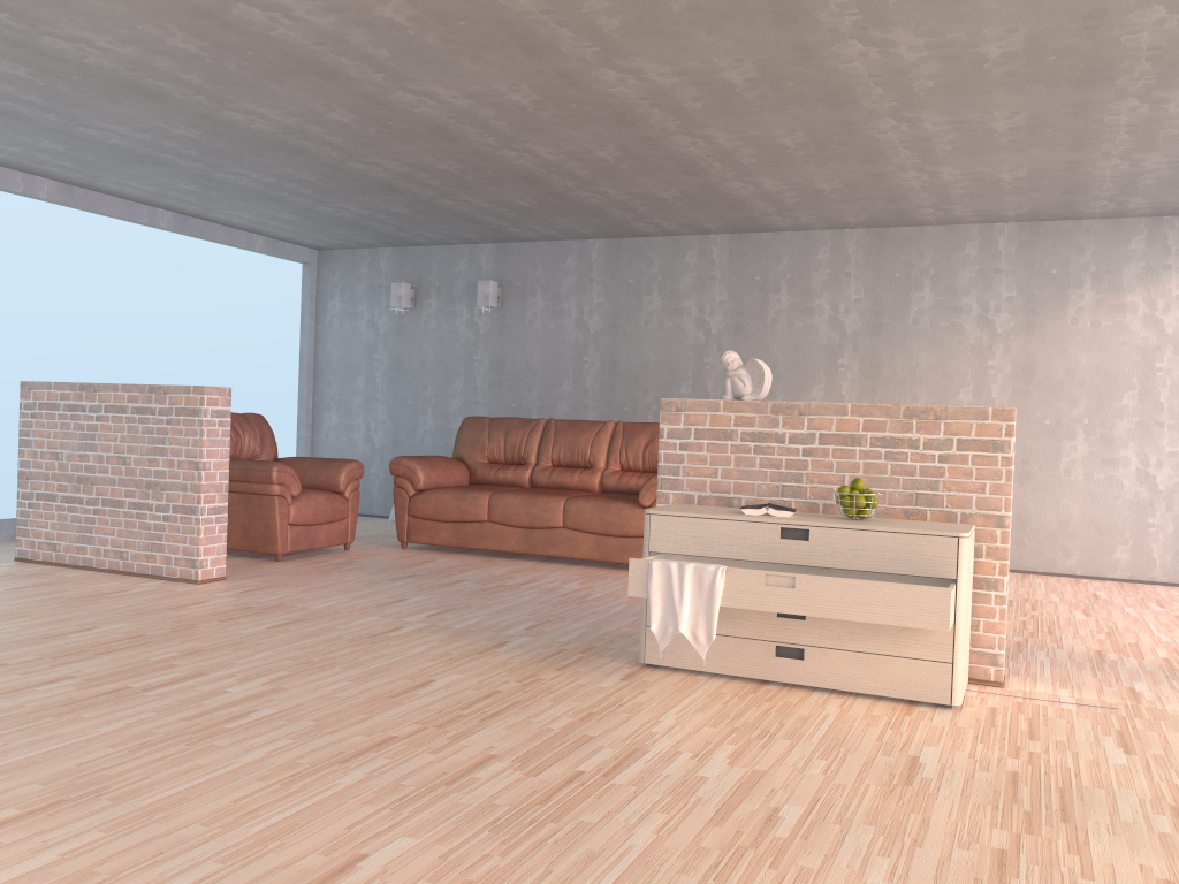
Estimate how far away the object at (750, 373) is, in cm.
434.7
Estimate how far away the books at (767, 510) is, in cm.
392.5
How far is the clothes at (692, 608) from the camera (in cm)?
366.4
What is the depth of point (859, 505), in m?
3.80
